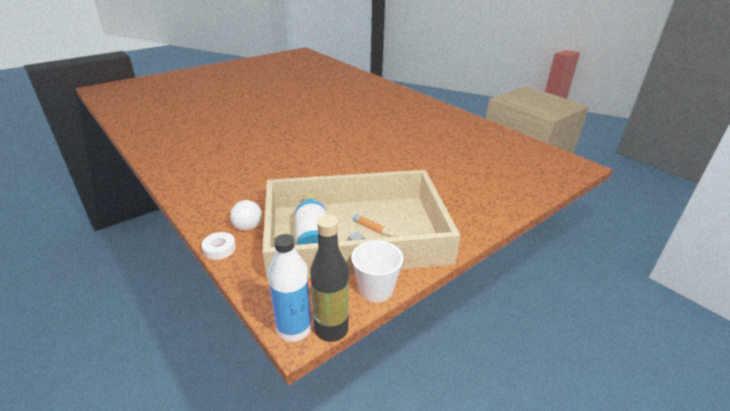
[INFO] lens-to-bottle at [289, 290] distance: 0.66 m.
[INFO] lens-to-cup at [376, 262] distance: 0.84 m.
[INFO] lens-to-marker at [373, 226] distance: 0.97 m.
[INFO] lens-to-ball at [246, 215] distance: 0.93 m.
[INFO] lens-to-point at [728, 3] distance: 2.10 m.
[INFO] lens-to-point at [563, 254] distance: 1.93 m.
